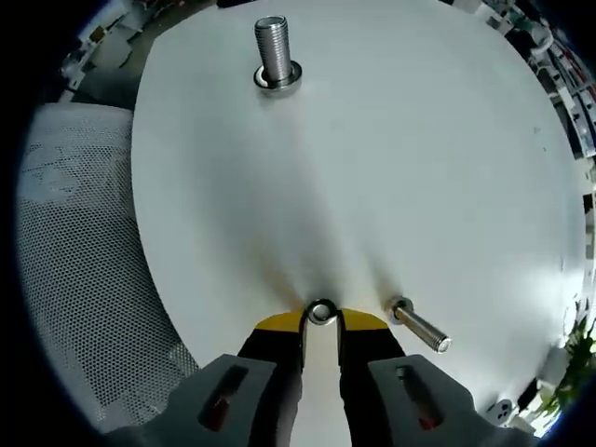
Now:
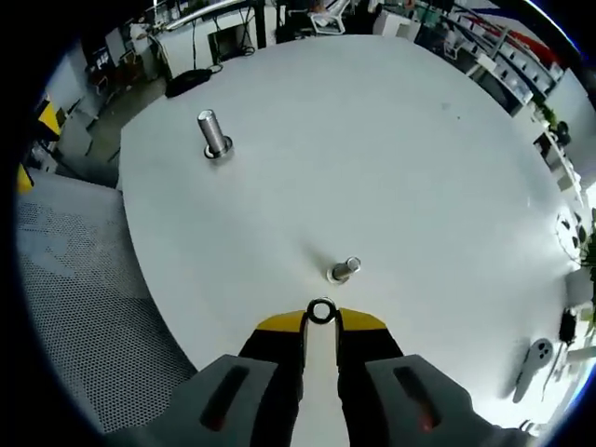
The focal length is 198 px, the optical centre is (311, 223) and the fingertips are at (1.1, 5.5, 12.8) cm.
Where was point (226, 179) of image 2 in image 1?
[279, 123]
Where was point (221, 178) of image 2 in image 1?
[272, 121]
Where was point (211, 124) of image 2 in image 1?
[277, 37]
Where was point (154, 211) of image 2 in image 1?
[167, 149]
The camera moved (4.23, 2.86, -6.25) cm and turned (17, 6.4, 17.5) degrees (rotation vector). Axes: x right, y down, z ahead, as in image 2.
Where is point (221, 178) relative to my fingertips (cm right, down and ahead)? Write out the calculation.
In image 1: (272, 121)
Lens distortion: too large to triangulate
Depth: about 20.4 cm
Right of the camera: about -10.3 cm
Down from the camera: about -5.2 cm
Offset = (right, down, depth) - fingertips = (-10.3, -5.2, 20.4) - (1.1, 5.5, 12.8) = (-11.4, -10.7, 7.6) cm
Would the fingertips close on that exact spot? no
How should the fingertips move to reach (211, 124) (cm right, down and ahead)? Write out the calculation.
In image 1: (277, 37)
Lens distortion: too large to triangulate
Depth: about 16.1 cm
Right of the camera: about -10.0 cm
Down from the camera: about -9.9 cm
Offset = (right, down, depth) - fingertips = (-10.0, -9.9, 16.1) - (1.1, 5.5, 12.8) = (-11.1, -15.4, 3.3) cm
Would the fingertips close on that exact spot? no
